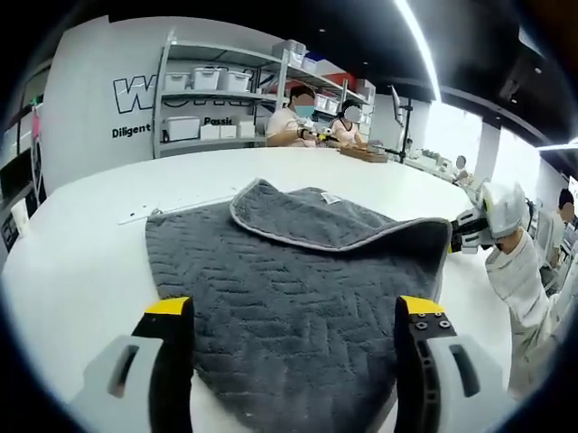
Operator: So which is further, the spot at pixel [262, 58] or the spot at pixel [412, 265]?
Robot: spot at pixel [262, 58]
Operator: Tell me the distance from the camera to the grey towel at [297, 271]. Give it in cm.
Robot: 19.6
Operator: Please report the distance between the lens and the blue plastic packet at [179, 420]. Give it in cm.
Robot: not in frame
